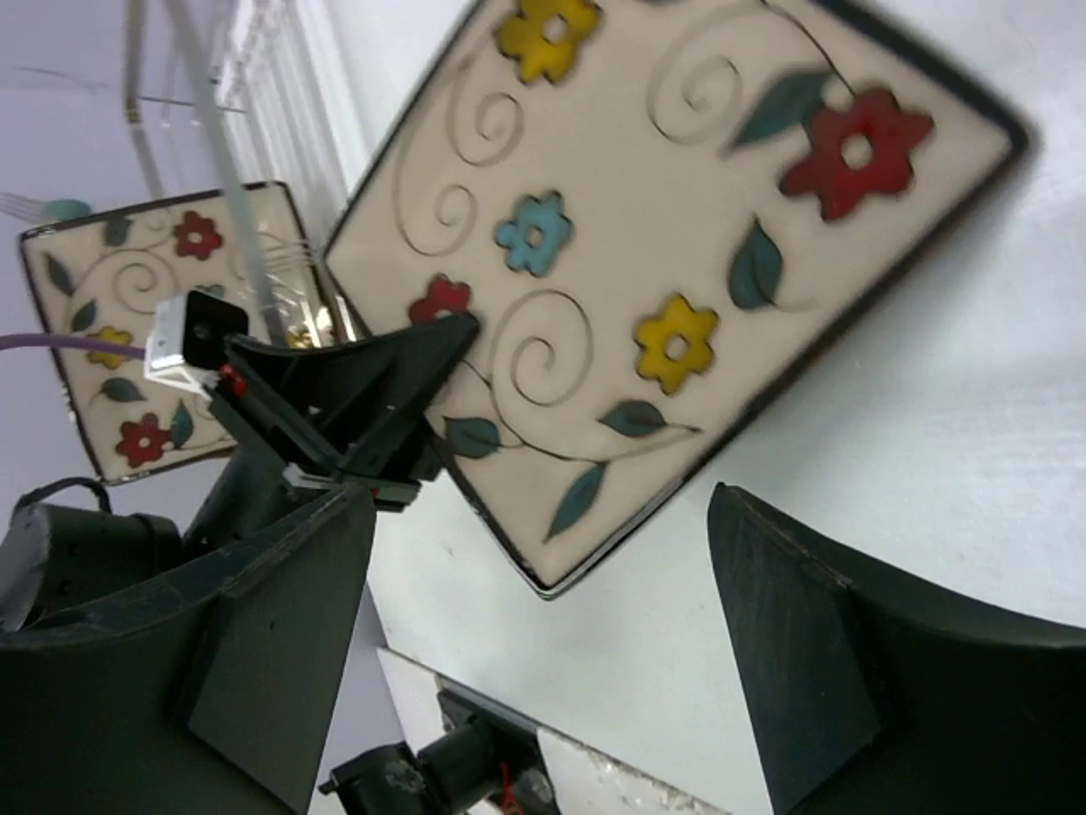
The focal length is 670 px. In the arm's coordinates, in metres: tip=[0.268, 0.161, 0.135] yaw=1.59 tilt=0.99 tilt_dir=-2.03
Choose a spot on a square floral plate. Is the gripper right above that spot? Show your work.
Square floral plate: pixel (666, 191)
Where the gripper would land: (874, 355)
Error right in the picture ≈ -0.066 m
Error up in the picture ≈ 0.048 m
Picture right, in the arm's axes = (cos(yaw), sin(yaw)) = (cos(1.59), sin(1.59)) = (-0.019, 1.000)
Picture up, in the arm's axes = (-sin(yaw), cos(yaw)) = (-1.000, -0.019)
Move = error right · picture right + error up · picture up = -0.066 · (-0.019, 1.000) + 0.048 · (-1.000, -0.019) = (-0.047, -0.067) m
Goal = tip + move = (0.268, 0.161) + (-0.047, -0.067) = (0.221, 0.094) m
Distance to move = √((-0.047)² + (-0.067)²) = 0.082 m
Lined up (within 0.02 m)? 0.082 ≥ 0.02, so no
